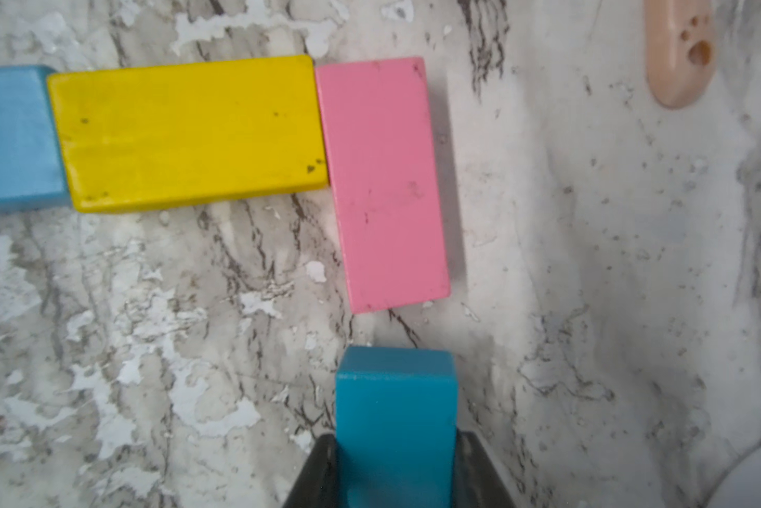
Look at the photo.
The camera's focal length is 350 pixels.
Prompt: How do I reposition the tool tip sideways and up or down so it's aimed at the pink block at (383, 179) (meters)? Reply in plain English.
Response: Relative to where the gripper currently aims, the pink block at (383, 179) lies 0.002 m left and 0.064 m up.

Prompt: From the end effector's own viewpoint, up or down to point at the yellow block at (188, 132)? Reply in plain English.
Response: For pointing at the yellow block at (188, 132), the required shift in the wrist image is up.

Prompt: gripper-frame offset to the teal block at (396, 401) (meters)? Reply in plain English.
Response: In gripper coordinates, the offset from the fingertips to the teal block at (396, 401) is 0.002 m right, 0.021 m up and 0.002 m back.

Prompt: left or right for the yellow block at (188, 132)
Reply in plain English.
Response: Relative to my fingers, the yellow block at (188, 132) is on my left.

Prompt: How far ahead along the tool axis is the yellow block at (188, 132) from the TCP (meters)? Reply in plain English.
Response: The forward offset of the yellow block at (188, 132) from the gripper's fingertips along the approach axis is 0.025 m.

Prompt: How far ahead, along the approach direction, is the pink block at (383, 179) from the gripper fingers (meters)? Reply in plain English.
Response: In the pointing direction, the distance still to close between the jaws and the pink block at (383, 179) is 0.028 m.

